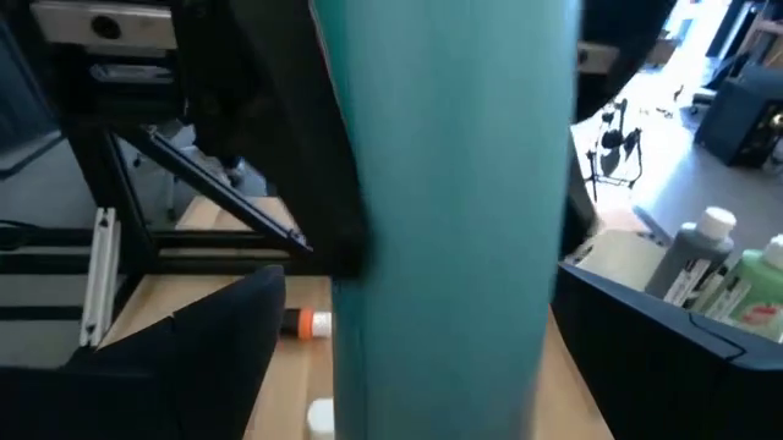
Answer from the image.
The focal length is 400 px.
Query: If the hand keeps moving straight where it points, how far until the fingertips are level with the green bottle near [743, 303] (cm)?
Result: 23.8
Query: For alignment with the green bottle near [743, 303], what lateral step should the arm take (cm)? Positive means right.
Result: 33.8
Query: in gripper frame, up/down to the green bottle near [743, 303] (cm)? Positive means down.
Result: 16.2
